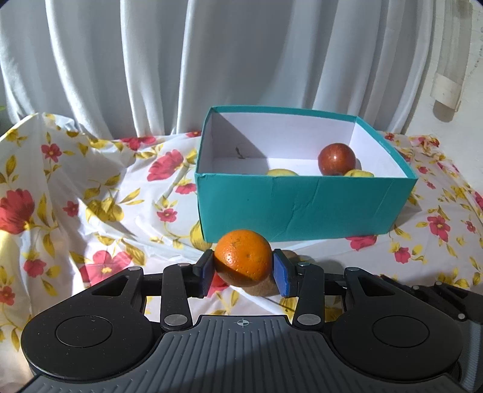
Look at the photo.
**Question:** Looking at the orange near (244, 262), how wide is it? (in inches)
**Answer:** 1.3 inches

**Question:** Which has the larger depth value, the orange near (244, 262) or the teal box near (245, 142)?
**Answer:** the teal box

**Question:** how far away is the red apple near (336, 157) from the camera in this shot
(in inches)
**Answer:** 13.9 inches

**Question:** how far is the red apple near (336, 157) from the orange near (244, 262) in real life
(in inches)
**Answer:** 11.7 inches

